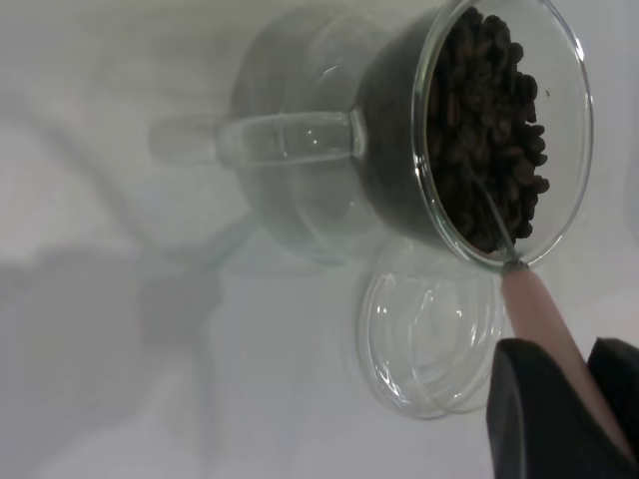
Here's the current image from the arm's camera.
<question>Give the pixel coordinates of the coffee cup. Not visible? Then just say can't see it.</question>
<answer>column 319, row 170</answer>
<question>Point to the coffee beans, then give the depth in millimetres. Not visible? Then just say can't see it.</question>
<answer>column 489, row 131, 192 millimetres</answer>
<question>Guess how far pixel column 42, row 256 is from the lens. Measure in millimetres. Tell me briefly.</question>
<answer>Approximately 187 millimetres.</answer>
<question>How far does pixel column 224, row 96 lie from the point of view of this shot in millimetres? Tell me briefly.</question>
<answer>About 222 millimetres from the camera.</answer>
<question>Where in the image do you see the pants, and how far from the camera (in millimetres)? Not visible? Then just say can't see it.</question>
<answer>can't see it</answer>
